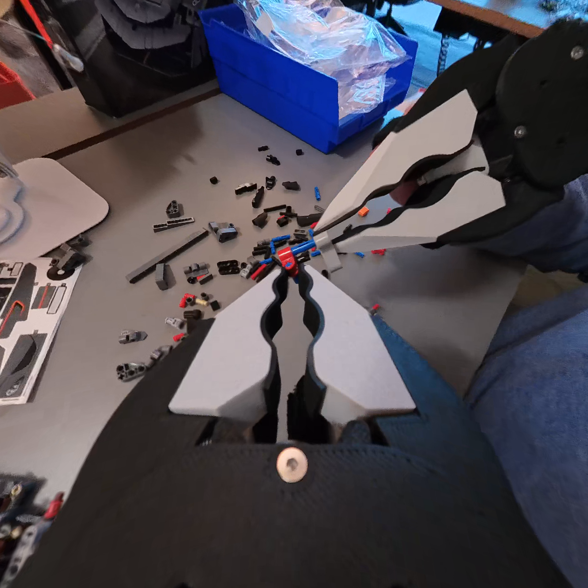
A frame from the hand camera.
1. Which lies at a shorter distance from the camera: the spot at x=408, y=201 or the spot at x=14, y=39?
spot at x=408, y=201
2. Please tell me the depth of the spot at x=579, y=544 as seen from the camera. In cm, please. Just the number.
11.1
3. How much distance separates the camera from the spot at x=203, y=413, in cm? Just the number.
6.3
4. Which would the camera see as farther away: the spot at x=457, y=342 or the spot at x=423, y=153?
spot at x=457, y=342
